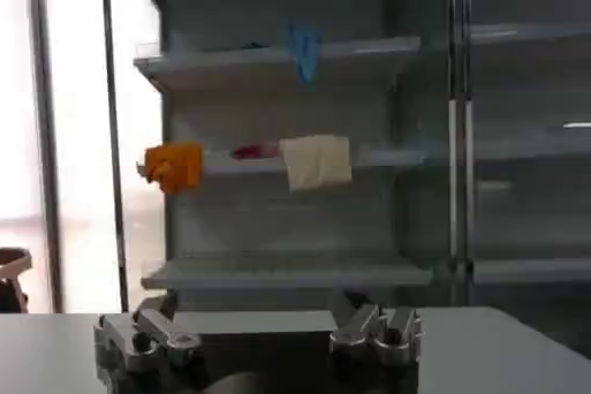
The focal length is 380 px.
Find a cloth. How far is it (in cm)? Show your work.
Pixel: (316, 154)
Edge pixels: (286, 165), (349, 156)
Apparent size = √((349 - 286)² + (165 - 156)²) = 64 px
Actual size ≈ 18.8 cm
Depth = focal length × actual size / apparent size = 380 × 18.8 / 64 = 111.6 cm
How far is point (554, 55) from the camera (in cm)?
108.2
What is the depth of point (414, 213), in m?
1.320
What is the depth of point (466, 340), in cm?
49.9
